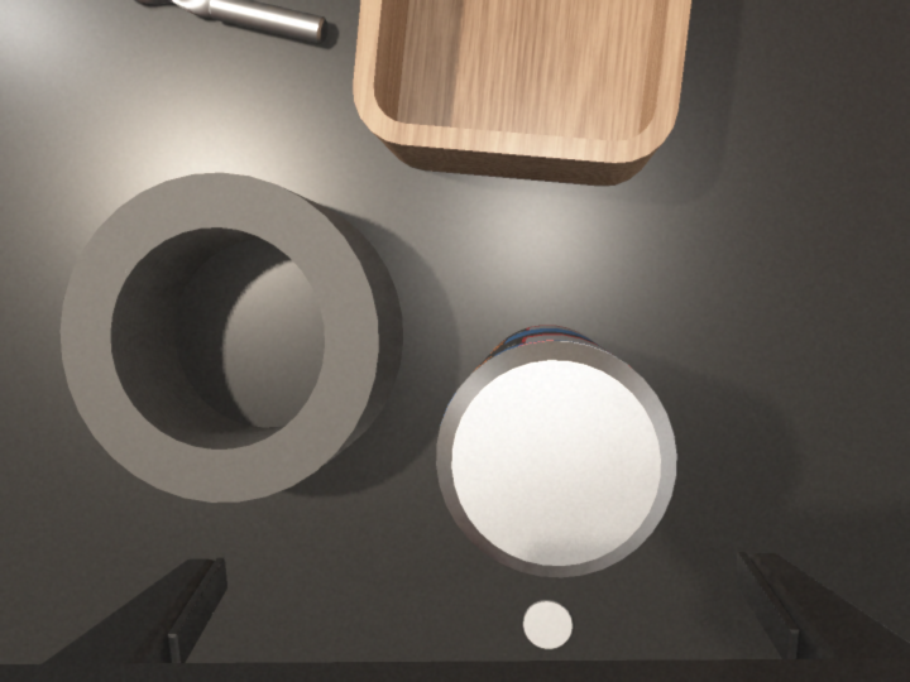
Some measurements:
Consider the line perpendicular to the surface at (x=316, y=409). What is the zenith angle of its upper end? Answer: 0°
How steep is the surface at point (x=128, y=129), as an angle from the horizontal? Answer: 0°
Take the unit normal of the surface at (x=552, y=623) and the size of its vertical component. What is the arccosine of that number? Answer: 0°
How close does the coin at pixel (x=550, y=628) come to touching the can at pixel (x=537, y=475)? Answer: 55 millimetres
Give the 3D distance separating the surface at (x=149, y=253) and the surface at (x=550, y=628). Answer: 205 millimetres
